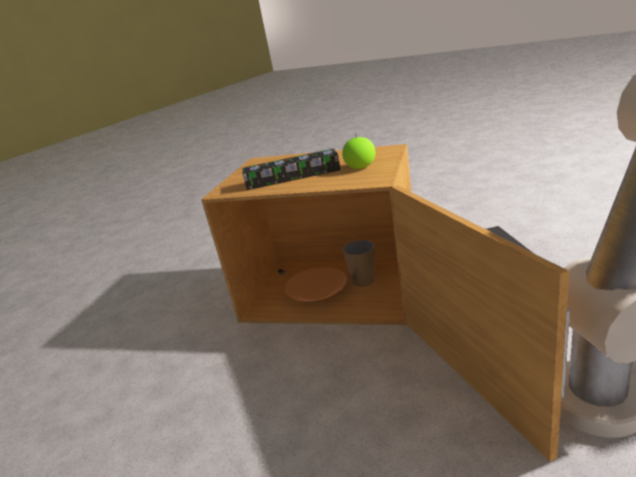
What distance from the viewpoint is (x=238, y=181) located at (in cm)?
106.9

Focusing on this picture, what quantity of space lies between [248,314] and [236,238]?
0.186 m

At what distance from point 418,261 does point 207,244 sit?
0.898 m

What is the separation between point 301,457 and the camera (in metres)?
0.758

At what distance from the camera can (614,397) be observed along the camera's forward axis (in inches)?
27.06

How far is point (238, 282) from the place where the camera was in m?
1.128

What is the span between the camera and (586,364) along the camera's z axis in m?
0.683

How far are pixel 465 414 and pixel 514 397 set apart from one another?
10.2 cm

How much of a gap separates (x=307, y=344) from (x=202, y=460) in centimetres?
31.4

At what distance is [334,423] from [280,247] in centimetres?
61.1

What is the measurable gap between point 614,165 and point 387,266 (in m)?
0.951

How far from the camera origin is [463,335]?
79.2cm

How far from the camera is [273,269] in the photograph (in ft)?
4.337

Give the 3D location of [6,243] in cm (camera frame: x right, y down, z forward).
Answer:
(-123.8, 2.1, 192.8)

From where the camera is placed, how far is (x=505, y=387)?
71.8 centimetres

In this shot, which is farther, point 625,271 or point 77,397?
point 77,397

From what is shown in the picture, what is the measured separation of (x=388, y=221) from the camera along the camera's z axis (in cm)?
120.8

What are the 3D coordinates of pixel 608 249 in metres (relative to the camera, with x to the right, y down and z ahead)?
(0.387, 0.014, 0.623)

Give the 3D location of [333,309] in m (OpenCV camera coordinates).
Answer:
(0.036, 0.163, 1.101)
